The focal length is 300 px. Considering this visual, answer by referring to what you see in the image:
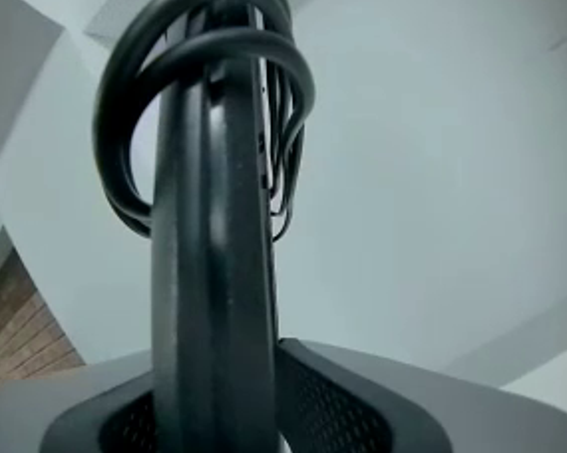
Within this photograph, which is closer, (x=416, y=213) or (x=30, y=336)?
(x=416, y=213)

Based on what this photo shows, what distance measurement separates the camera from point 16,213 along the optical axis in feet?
1.450

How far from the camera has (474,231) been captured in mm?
439

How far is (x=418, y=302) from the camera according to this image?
496 mm

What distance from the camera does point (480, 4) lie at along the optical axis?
33.6cm

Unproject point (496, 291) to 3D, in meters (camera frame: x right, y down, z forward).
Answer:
(0.360, 0.116, 0.457)

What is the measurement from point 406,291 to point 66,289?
1.909 feet

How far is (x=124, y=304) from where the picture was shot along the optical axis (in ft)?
1.348

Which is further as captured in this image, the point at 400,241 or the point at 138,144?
the point at 400,241

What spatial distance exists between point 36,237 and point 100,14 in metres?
0.392

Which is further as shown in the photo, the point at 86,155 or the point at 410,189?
the point at 410,189

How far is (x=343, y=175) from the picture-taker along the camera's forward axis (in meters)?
0.466

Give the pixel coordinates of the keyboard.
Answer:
[219,336]

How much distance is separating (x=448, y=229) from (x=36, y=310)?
46.30 inches

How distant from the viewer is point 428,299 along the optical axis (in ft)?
1.607

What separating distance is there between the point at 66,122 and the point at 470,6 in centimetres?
62.5

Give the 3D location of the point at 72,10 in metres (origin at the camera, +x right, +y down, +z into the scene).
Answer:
(-0.322, -0.324, 0.325)

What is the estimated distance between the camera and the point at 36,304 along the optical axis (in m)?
0.808
